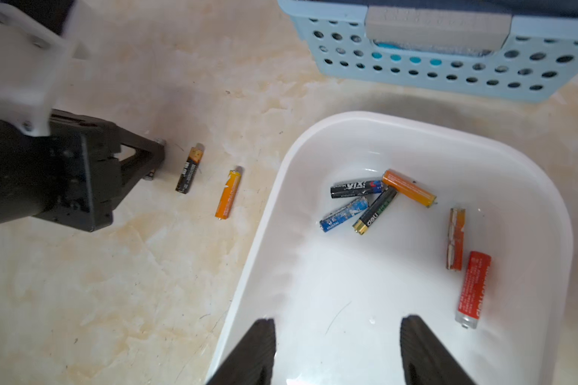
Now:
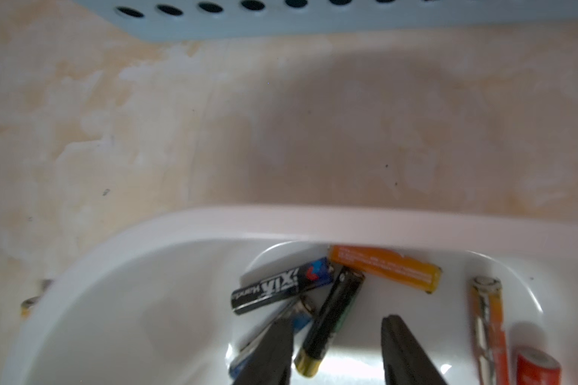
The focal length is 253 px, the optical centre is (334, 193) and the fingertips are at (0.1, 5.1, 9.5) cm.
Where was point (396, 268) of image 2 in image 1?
[414, 189]
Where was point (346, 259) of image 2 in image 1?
[391, 180]
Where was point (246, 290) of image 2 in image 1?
[338, 185]
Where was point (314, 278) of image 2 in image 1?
[373, 185]
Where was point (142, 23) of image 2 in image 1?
[328, 66]
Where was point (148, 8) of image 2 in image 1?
[336, 61]
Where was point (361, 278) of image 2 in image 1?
[396, 192]
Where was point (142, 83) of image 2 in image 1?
[313, 90]
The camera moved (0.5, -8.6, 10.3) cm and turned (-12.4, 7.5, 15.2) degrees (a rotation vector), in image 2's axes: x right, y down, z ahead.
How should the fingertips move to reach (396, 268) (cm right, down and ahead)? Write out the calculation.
Match in image 1: (414, 189)
Lens distortion: small
Corrected for the turn = (414, 189) rotated by (12.4, -7.5, -15.2) degrees = (370, 118)
Parallax in y = 118 - 268 = -150 px
Pixels from centre = 118 - 193 = -75 px
Depth = (focal length × move down - pixels from centre × move ahead) / parallax = (253 × (-8.6) - (-75) × 10.3) / (-150) = (-2175.8 - (-772.5)) / (-150) = -1403.3 / (-150) = 9.4 cm
Right of the camera ≈ 2.3 cm
Down from the camera ≈ 2.6 cm
From the fingertips = (right, down, depth) - fingertips = (2.3, 2.6, 9.4) - (0.1, 5.1, 9.5) = (2.2, -2.5, -0.1) cm
Between the fingers? no
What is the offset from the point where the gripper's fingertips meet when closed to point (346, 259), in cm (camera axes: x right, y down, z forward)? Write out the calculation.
Match in image 1: (391, 180)
Lens distortion: small
Corrected for the turn = (391, 180) rotated by (12.4, -7.5, -15.2) degrees = (346, 114)
Parallax in y = 114 - 259 = -145 px
Pixels from centre = 114 - 193 = -79 px
Depth = (focal length × move down - pixels from centre × move ahead) / parallax = (253 × (-8.6) - (-79) × 10.3) / (-145) = (-2175.8 - (-813.7)) / (-145) = -1362.1 / (-145) = 9.4 cm
Right of the camera ≈ 0.5 cm
Down from the camera ≈ 2.3 cm
From the fingertips = (right, down, depth) - fingertips = (0.5, 2.3, 9.4) - (0.1, 5.1, 9.5) = (0.4, -2.8, -0.1) cm
Between the fingers? no
